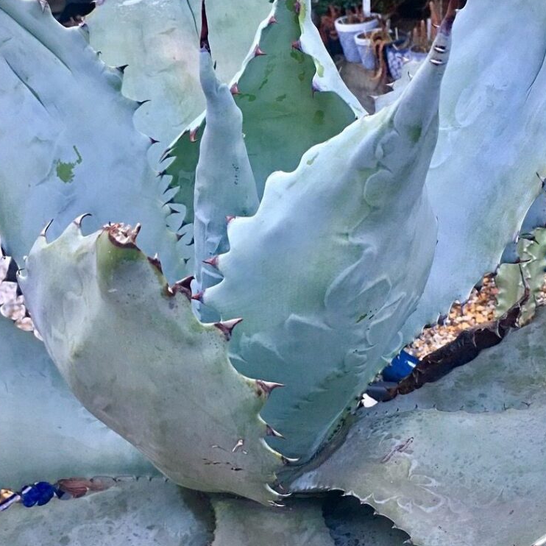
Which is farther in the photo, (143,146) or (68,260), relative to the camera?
(143,146)

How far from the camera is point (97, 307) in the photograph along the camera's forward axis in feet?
1.83

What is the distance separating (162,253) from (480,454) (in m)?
0.40

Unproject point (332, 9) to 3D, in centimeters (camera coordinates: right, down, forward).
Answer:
(27, -119, 357)

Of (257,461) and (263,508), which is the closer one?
(257,461)

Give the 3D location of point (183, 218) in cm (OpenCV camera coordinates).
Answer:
(-11, -6, 94)

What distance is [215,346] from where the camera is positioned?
0.56 m

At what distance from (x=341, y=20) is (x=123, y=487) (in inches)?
116

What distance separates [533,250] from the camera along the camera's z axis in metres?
1.24

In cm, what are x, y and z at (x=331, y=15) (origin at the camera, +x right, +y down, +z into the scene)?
(27, -117, 359)

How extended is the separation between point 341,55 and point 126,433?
3.12m

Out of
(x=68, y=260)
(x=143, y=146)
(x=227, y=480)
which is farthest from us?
(x=143, y=146)

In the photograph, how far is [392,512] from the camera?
27.1 inches

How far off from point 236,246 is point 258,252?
0.02 meters

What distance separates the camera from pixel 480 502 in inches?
27.2

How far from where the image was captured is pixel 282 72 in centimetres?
82

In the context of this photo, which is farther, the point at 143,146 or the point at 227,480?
the point at 143,146

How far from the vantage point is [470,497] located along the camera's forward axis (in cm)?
70

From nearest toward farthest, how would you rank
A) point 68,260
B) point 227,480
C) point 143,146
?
point 68,260
point 227,480
point 143,146

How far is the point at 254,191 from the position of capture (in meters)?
0.78

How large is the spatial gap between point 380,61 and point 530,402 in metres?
2.42

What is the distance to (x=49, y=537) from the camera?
2.57ft

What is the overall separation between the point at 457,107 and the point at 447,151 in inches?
2.0
